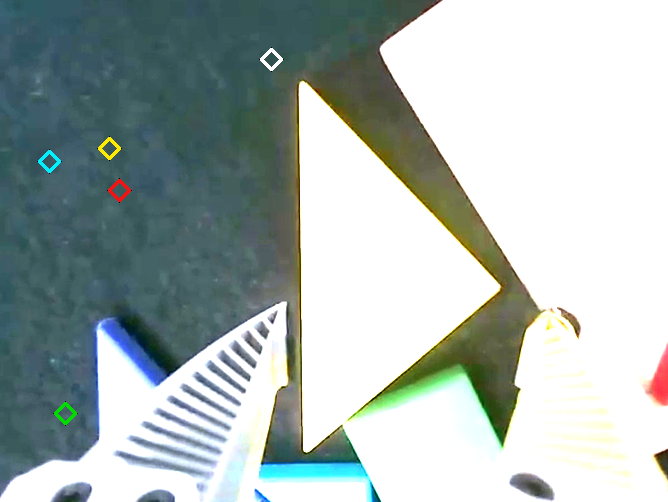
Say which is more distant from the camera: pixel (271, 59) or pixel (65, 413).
pixel (65, 413)
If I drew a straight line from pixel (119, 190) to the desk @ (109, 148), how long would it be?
12 millimeters
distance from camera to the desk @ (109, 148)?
135 millimeters
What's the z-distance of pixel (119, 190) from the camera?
137 millimeters
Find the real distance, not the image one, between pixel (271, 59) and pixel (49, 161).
68 millimeters
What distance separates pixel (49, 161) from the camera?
137 millimeters
